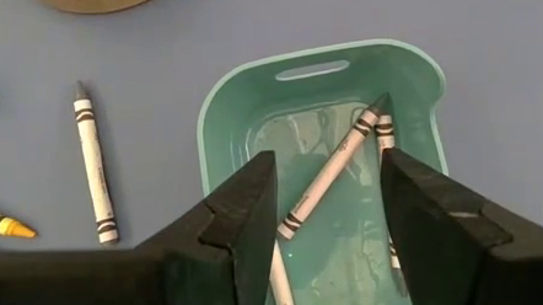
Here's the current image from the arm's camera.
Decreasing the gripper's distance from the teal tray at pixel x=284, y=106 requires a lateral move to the left.
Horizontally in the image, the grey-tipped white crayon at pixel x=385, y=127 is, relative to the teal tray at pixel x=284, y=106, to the right.
